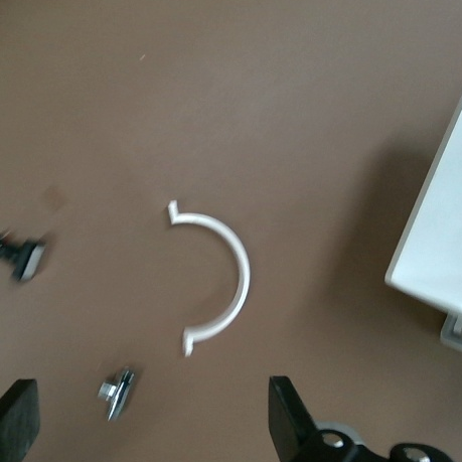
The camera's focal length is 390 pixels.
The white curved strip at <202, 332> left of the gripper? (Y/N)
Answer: N.
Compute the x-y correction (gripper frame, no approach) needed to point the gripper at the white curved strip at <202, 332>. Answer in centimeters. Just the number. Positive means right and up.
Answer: 3.9, -8.8
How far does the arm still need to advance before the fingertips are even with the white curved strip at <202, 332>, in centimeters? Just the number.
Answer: 33.2
